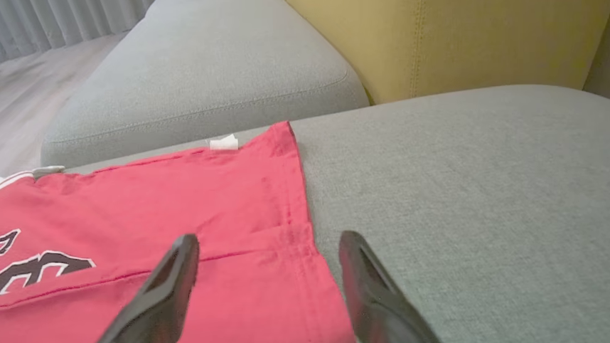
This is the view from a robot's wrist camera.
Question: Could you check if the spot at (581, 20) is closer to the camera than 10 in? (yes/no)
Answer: no

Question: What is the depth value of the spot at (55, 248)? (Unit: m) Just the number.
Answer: 0.219

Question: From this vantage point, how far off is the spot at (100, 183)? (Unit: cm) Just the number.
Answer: 29.2

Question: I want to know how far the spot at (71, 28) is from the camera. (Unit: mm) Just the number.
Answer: 3202

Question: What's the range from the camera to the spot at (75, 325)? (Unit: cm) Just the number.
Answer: 16.0

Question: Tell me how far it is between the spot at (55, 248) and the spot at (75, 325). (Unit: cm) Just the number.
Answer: 8.3

